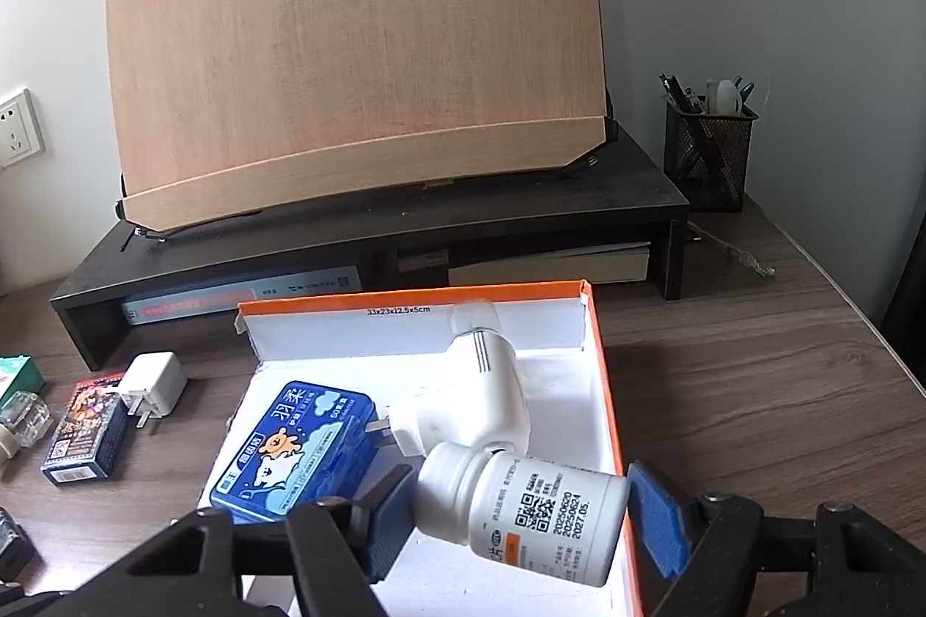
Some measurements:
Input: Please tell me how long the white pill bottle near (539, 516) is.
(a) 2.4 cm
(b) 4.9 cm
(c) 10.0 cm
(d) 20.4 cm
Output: (b)
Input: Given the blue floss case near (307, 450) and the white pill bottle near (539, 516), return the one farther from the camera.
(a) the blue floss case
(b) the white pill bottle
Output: (a)
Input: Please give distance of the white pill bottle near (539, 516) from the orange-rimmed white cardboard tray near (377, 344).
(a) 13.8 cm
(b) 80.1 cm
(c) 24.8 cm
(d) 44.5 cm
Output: (c)
